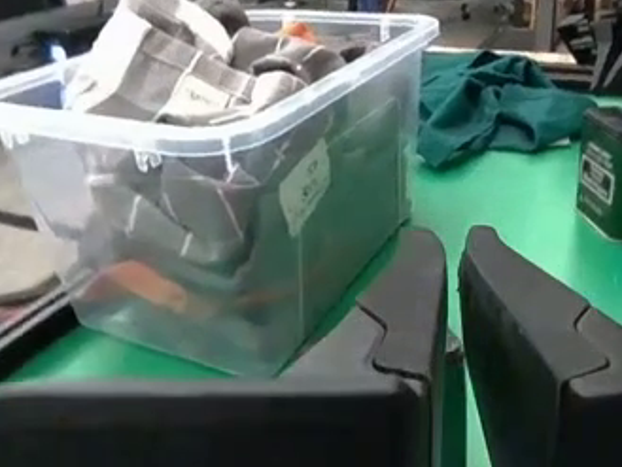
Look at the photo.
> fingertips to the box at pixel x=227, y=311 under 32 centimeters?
yep
